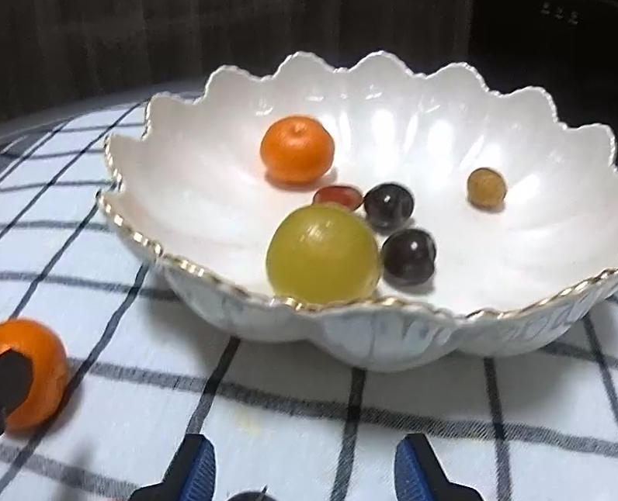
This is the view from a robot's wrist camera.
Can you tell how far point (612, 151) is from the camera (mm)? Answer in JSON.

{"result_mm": 238}

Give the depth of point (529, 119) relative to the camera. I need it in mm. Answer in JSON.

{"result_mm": 296}

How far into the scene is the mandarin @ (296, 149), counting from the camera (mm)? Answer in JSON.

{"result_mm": 287}

